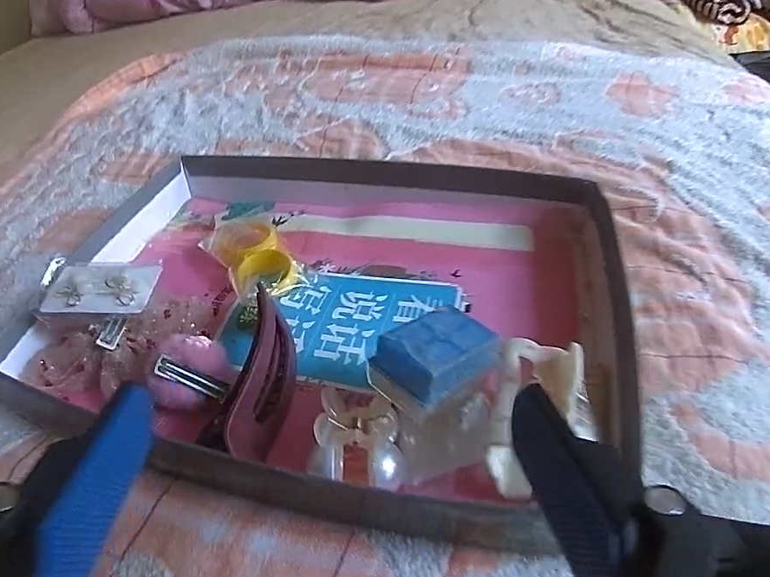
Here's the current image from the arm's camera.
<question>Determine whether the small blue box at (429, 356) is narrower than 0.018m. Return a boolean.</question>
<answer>False</answer>
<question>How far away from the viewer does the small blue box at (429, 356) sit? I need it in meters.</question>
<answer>0.185m.</answer>
